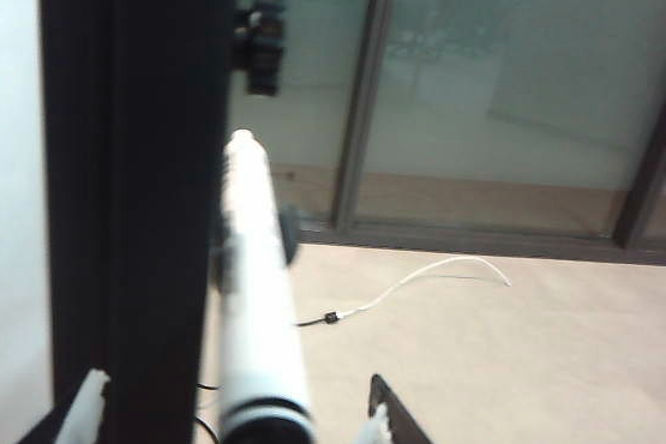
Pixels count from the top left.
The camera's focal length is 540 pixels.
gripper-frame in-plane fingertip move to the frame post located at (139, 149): 2 cm to the left and 3 cm up
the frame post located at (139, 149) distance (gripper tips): 5 cm
